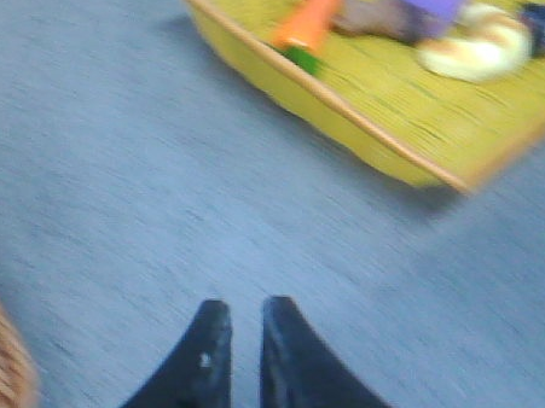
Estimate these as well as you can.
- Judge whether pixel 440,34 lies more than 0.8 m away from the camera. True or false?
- false
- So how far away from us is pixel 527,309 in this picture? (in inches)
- around 15 in
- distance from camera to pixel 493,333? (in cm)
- around 36 cm
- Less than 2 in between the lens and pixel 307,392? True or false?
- false
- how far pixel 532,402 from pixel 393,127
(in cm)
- around 22 cm
